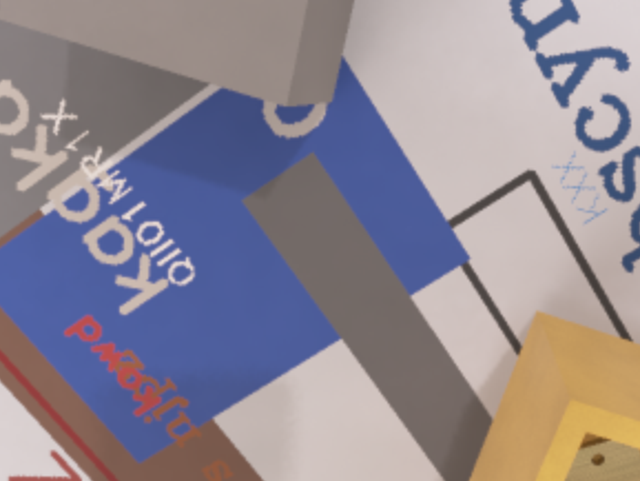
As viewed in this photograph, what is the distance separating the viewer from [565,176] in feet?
0.61

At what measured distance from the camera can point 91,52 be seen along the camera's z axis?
0.20 meters

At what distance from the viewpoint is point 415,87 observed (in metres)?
0.19

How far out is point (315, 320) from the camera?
0.21 metres

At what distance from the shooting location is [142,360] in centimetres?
22.0
